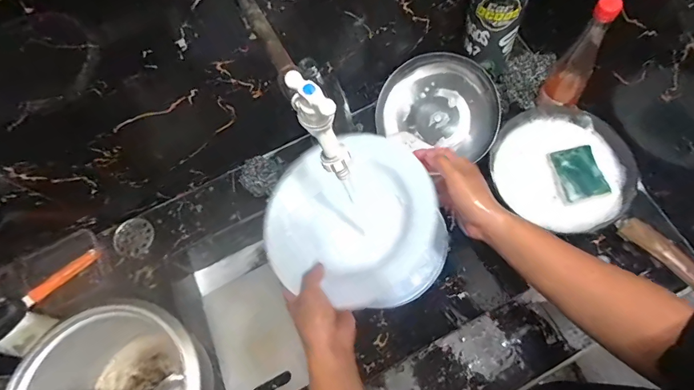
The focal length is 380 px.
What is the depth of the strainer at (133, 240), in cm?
69.3
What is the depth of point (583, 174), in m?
0.64
